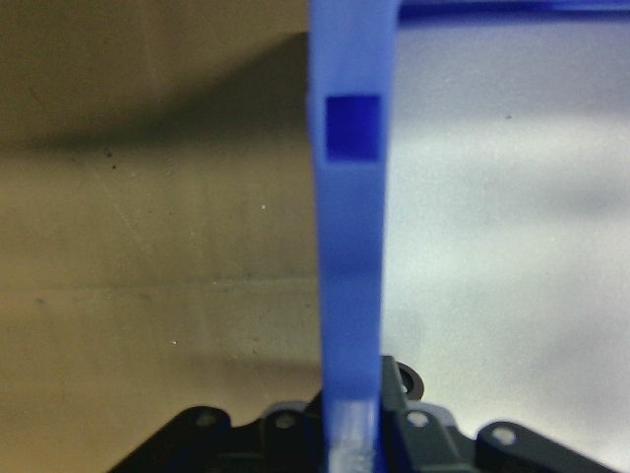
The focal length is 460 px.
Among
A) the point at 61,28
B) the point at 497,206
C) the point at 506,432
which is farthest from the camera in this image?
the point at 497,206

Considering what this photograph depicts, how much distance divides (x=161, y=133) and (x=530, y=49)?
17.5cm

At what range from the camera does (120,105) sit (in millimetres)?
212

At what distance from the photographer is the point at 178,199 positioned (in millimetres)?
232

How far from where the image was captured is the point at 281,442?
0.102 m

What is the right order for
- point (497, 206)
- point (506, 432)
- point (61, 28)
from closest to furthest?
point (506, 432)
point (61, 28)
point (497, 206)

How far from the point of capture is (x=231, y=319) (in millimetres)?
263

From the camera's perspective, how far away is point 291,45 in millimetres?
205

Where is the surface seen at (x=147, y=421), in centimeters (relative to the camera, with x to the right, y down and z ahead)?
(-11.0, 11.8, 29.1)

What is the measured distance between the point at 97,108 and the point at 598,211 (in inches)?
10.15

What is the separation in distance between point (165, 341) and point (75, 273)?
6.3 cm

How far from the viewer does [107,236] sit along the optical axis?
9.39 inches

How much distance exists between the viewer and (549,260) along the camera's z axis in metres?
0.253

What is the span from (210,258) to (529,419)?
232 millimetres

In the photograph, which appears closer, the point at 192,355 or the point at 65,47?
the point at 65,47

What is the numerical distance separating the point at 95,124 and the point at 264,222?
9.2 cm

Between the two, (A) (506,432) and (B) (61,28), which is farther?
(B) (61,28)

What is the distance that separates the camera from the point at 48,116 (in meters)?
0.213

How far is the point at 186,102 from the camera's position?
0.700 feet

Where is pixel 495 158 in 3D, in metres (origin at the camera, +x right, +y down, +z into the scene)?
(0.088, -0.039, 0.228)

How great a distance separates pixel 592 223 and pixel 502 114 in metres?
0.082

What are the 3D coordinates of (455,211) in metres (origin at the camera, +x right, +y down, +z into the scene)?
(0.071, -0.013, 0.239)

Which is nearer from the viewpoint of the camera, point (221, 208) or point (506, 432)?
point (506, 432)
